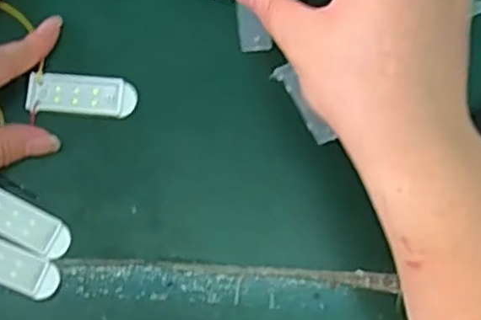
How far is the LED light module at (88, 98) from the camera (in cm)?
37.0
